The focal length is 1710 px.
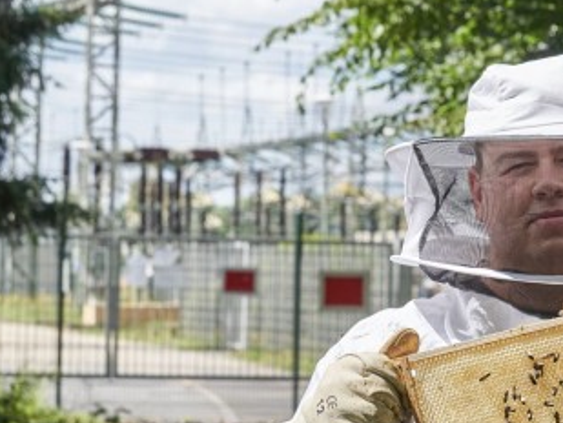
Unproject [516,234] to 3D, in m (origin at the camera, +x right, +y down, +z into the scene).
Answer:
(0.44, 0.04, 3.20)

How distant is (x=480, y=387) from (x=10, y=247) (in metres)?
18.4

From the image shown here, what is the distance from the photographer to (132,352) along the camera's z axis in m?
32.4

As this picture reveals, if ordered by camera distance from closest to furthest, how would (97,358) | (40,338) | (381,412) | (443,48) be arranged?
(381,412)
(443,48)
(97,358)
(40,338)

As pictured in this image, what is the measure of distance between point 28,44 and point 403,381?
54.0 feet

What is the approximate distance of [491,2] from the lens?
550 inches

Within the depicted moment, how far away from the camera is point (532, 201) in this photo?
3.23 meters

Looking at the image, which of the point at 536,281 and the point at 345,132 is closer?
the point at 536,281

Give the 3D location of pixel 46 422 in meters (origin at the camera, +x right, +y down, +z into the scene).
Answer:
(-2.64, 2.37, 19.43)

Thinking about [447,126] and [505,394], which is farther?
[447,126]

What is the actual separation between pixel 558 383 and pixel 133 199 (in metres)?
67.2

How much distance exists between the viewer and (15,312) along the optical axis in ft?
112

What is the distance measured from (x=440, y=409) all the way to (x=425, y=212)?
2.08 ft

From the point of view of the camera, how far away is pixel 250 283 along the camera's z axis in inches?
977

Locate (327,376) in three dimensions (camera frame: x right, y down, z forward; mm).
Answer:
(81, 292, 3021)

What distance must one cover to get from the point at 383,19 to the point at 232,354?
57.0 ft

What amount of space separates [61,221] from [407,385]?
17.1 meters

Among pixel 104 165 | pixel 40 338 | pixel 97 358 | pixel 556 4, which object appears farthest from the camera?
pixel 104 165

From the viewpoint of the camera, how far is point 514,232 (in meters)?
3.21

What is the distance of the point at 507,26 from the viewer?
43.9 ft

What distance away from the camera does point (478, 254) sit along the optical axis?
331 centimetres

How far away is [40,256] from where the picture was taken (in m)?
42.3
